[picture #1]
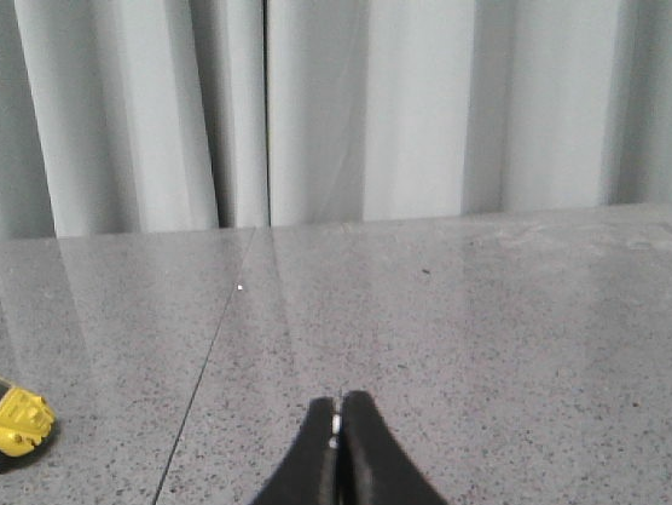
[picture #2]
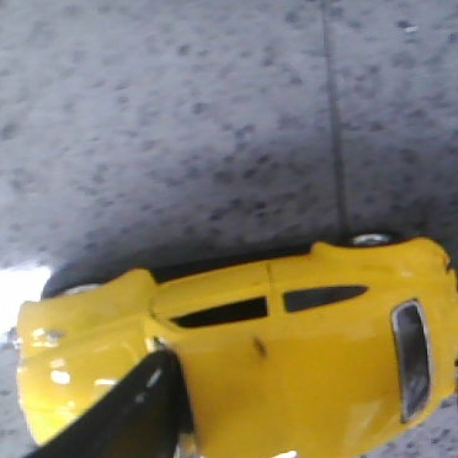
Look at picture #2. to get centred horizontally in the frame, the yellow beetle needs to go left.
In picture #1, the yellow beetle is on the left.
